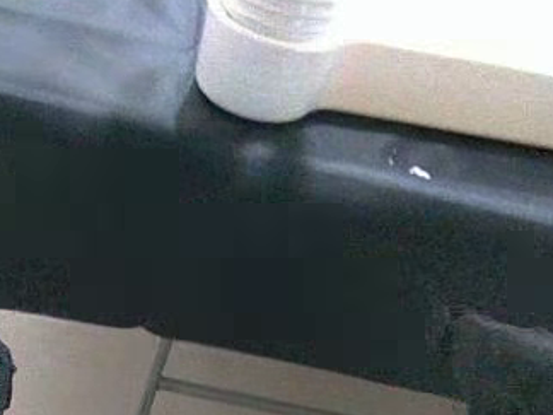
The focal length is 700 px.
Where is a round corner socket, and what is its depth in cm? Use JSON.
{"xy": [260, 79], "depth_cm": 25.8}
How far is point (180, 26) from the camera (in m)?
0.318
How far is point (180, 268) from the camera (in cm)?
29.0
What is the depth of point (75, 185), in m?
0.272
